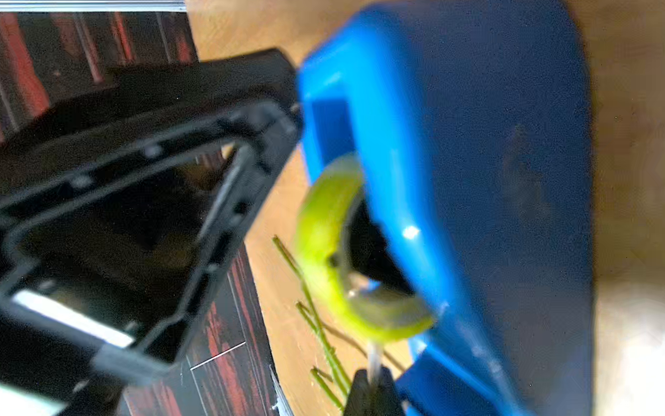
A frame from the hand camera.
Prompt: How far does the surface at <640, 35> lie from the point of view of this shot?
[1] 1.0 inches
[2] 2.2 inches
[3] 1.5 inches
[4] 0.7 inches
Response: [2]

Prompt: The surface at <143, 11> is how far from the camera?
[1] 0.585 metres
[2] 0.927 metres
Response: [1]

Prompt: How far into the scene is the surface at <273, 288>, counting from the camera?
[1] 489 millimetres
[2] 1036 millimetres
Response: [1]

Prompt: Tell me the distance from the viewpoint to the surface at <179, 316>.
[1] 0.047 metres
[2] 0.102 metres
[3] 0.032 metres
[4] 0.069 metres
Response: [2]

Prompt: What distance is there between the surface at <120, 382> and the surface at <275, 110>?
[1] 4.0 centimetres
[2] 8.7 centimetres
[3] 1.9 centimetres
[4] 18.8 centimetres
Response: [2]

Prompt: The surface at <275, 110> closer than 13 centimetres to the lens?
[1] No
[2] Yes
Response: [2]

